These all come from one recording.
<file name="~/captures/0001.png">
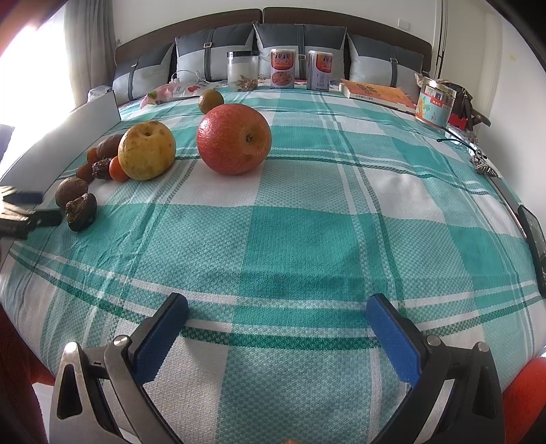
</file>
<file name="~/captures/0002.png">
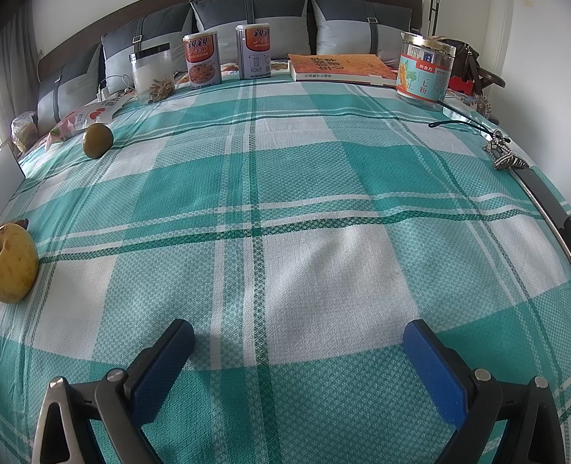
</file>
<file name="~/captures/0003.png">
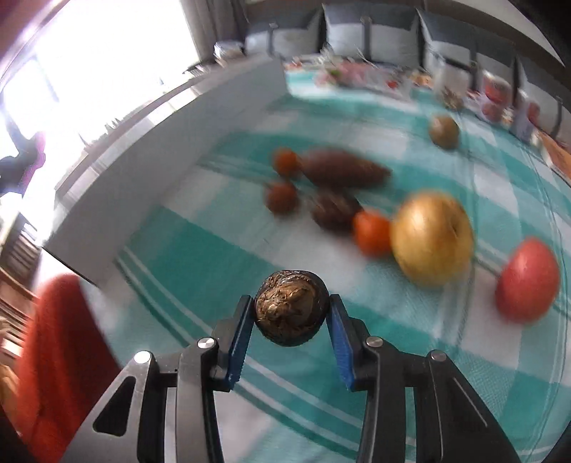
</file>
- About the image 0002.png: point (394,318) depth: 0.108 m
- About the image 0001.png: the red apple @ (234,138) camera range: 0.152 m
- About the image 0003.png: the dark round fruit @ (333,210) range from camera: 0.169 m
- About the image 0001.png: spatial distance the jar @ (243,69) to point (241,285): 0.557 m
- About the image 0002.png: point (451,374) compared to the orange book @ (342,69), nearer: point (451,374)
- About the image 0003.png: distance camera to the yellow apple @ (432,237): 0.109 m
